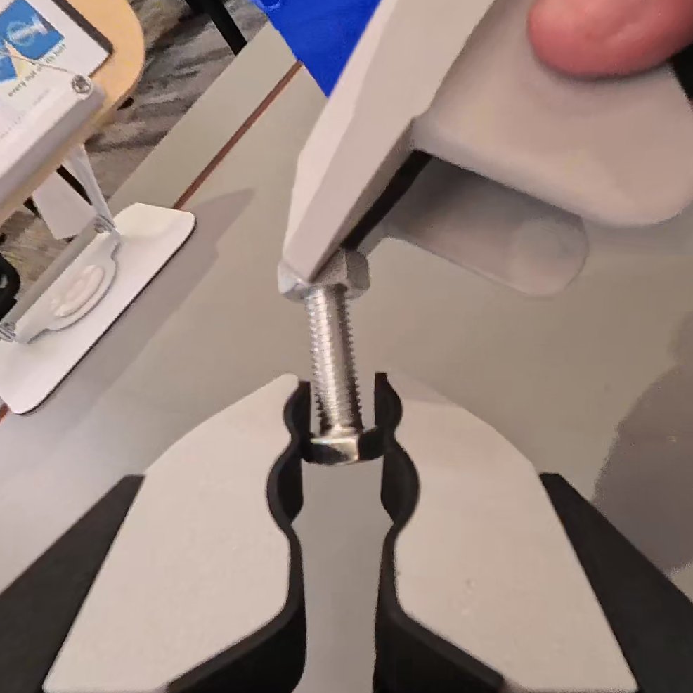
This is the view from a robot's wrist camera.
the camera and the spot at (486, 15) less than 50 mm apart? Answer: No
the camera and the spot at (590, 338) less than 100 mm apart? Answer: No
the camera and the spot at (547, 310) less than 300 mm apart? Answer: Yes
the camera and the spot at (150, 545) less than 200 mm apart? Answer: Yes
the camera and the spot at (48, 377) less than 300 mm apart? Answer: No
the camera and the spot at (305, 11) less than 190 mm apart? Answer: No
How far off is the spot at (620, 331) from whoever took this picture? No need to be exact. Tell me briefly. Answer: About 234 mm from the camera.
